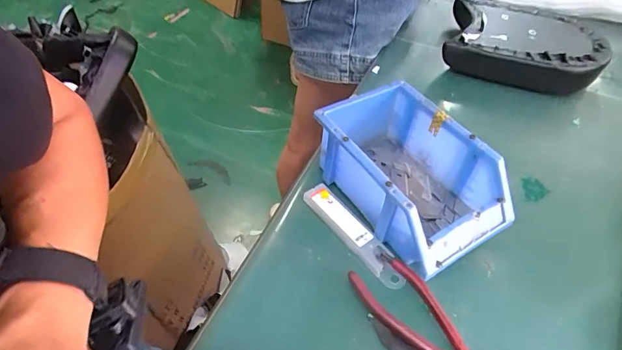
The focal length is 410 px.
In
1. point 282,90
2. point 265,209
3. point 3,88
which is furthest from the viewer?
point 282,90

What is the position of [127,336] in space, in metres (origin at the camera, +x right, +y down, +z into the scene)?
(-0.117, 0.103, 0.263)

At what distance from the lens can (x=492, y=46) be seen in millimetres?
557

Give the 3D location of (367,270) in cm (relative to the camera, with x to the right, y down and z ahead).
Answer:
(5.2, 8.8, 37.6)

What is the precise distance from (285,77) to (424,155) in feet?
4.644

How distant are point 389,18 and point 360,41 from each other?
51mm

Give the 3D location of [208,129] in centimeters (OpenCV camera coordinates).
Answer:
(-37.4, -16.5, 150.2)

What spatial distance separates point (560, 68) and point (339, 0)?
310 millimetres

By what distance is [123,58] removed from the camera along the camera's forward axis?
0.753m

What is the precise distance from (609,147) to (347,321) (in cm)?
39.9

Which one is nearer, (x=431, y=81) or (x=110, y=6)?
(x=431, y=81)

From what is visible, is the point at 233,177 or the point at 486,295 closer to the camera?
the point at 486,295

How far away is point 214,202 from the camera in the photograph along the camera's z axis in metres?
1.319

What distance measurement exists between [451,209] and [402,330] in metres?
0.147

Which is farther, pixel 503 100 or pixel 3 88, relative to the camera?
pixel 503 100

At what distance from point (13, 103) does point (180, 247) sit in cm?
66.2

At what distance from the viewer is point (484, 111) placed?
564mm

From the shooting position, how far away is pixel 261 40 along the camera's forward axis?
191.1 centimetres

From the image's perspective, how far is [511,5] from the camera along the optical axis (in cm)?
66.4

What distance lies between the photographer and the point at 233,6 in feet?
6.642

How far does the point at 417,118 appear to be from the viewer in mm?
443

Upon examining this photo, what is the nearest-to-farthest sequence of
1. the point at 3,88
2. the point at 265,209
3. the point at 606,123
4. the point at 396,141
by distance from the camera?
the point at 3,88
the point at 396,141
the point at 606,123
the point at 265,209

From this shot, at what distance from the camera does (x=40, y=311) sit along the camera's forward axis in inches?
8.65
